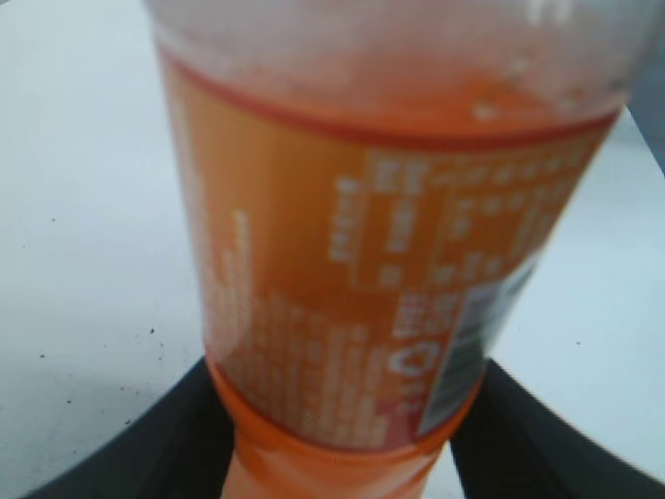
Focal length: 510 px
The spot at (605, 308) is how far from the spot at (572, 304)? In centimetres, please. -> My estimate is 1.4 centimetres.
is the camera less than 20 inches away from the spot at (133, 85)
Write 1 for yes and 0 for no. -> 1
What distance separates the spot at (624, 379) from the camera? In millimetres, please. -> Roughly 189 millimetres.
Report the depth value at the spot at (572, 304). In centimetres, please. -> The camera is 21.5 centimetres from the spot at (572, 304).
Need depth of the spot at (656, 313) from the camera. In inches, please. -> It's 8.4 inches away.
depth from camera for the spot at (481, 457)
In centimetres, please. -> It's 9.7 centimetres away.
